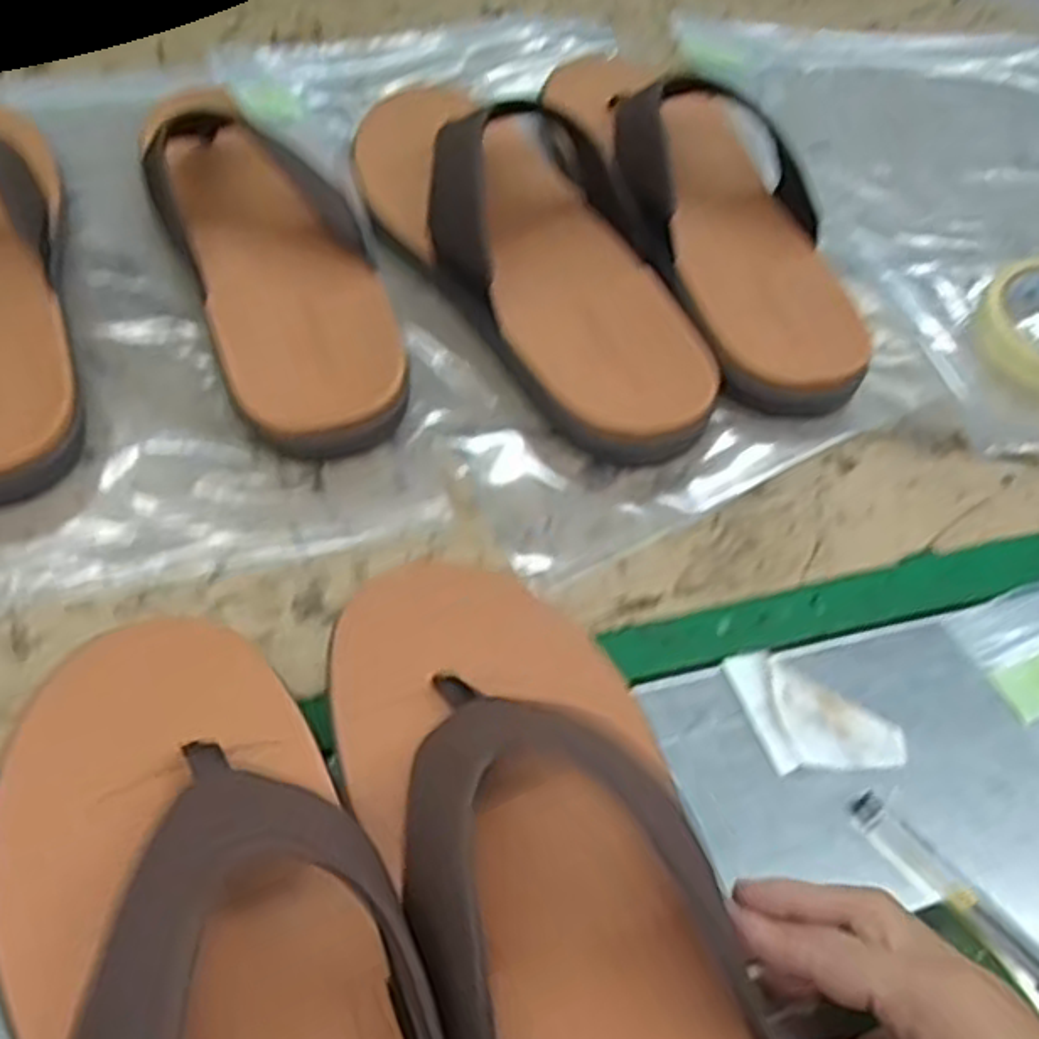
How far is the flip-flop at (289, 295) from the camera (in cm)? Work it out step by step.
Edge pixels: (206, 88), (353, 454)
Real size ≈ 20.5 cm
Size in pixels = sqrt((353 - 206)^2 + (454 - 88)^2) = 394 px
Focal length ≈ 1010 px
Depth = focal length * real size / size in pixels = 1010 * 20.5 / 394 = 52.6 cm
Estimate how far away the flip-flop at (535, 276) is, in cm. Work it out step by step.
Edge pixels: (397, 92), (702, 433)
Real size ≈ 24.4 cm
Size in pixels = sqrt((702 - 397)^2 + (433 - 92)^2) = 457 px
Depth = focal length * real size / size in pixels = 1010 * 24.4 / 457 = 53.9 cm
